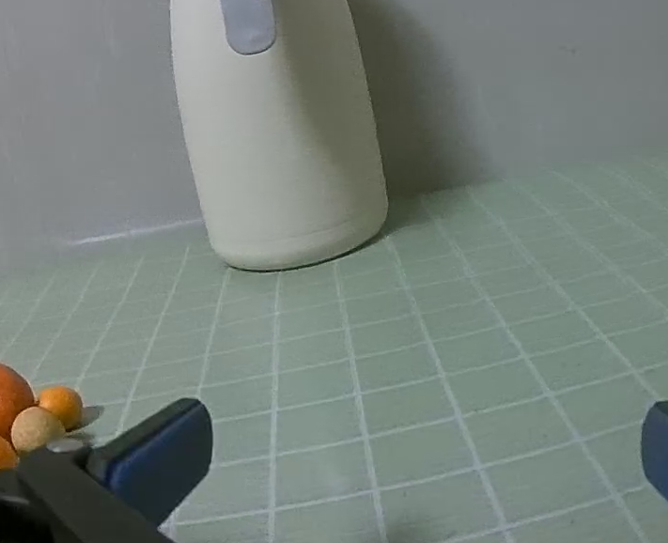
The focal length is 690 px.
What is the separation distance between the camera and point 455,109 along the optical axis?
0.57 meters

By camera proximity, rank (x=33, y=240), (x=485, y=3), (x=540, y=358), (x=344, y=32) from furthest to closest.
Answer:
(x=33, y=240)
(x=485, y=3)
(x=344, y=32)
(x=540, y=358)

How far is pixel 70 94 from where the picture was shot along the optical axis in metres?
0.56

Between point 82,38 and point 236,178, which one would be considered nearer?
point 236,178

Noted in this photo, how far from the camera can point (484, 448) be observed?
0.828ft

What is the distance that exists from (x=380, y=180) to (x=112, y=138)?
0.24 m

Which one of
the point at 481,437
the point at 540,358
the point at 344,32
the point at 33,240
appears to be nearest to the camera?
the point at 481,437

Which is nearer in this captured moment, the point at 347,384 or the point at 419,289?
the point at 347,384

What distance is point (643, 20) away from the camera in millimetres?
544

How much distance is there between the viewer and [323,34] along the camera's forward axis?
431mm

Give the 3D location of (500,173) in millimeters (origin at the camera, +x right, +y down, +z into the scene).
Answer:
(143, -85, 589)

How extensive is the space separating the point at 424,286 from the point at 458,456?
16.7 cm

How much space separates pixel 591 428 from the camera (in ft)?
0.81

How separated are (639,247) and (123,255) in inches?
16.30

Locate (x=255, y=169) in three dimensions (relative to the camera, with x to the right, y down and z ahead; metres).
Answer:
(-0.051, -0.065, 0.447)

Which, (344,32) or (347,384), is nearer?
(347,384)

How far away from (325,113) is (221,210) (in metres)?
0.10

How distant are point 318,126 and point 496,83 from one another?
7.91 inches

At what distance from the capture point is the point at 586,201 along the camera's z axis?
1.576 ft

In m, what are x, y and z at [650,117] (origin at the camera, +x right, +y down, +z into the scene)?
(0.282, -0.138, 0.573)

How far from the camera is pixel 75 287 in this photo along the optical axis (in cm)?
53.4

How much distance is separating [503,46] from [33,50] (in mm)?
406

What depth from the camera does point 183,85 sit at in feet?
1.49
